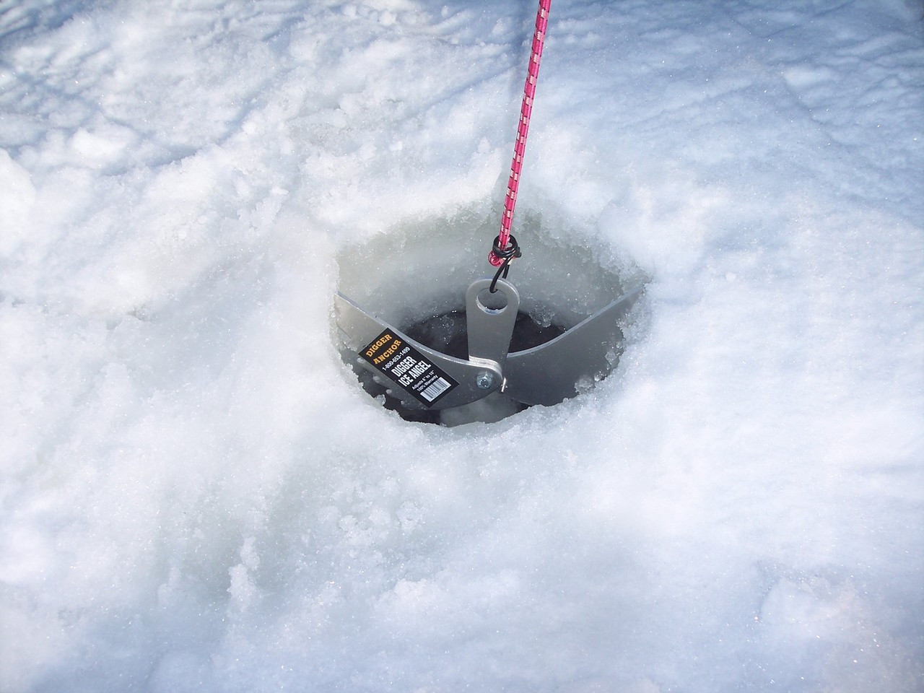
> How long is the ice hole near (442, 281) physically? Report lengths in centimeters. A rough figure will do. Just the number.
26
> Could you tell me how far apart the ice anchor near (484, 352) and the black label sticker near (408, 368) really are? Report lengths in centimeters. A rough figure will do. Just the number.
6
